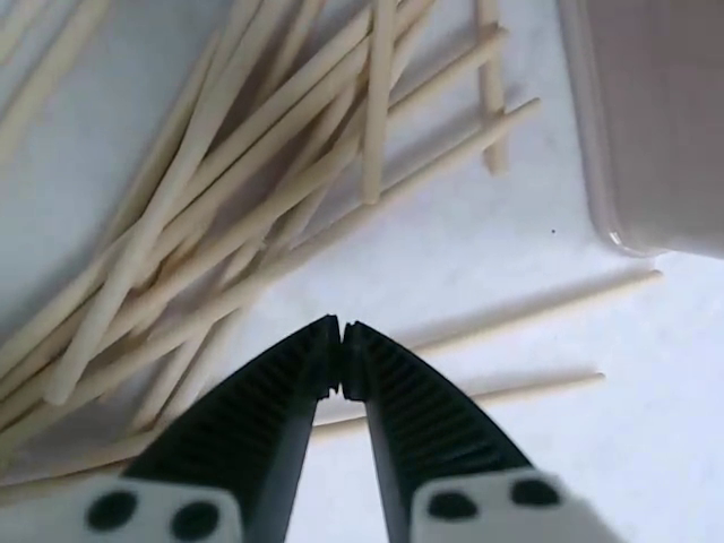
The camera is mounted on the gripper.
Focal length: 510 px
The chopsticks seen at [227, 238] sit 14.1 centimetres from the camera.
The camera depth at the spot at [631, 54] is 13.7 centimetres.
How much farther the spot at [578, 194] is than the spot at [273, 427] from the camera: 6.9 centimetres.
From where the picture was taken, the spot at [455, 304] is about 16.3 centimetres away.
The spot at [358, 115] and the chopsticks seen at [227, 238] sit about 5.0 centimetres from each other.
In the real scene, the spot at [631, 54] and the spot at [578, 194] are separated by 4.3 centimetres, point to point.
From the lens, the spot at [278, 167] is about 14.5 centimetres away.
